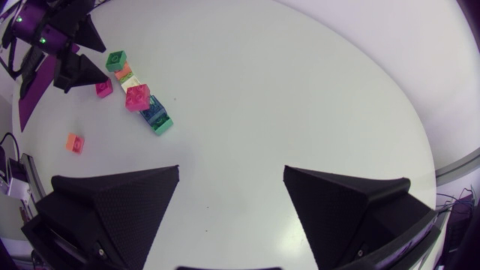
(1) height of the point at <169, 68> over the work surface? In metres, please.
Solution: Around 0.000 metres.
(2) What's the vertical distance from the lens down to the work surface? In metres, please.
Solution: Around 0.245 metres.
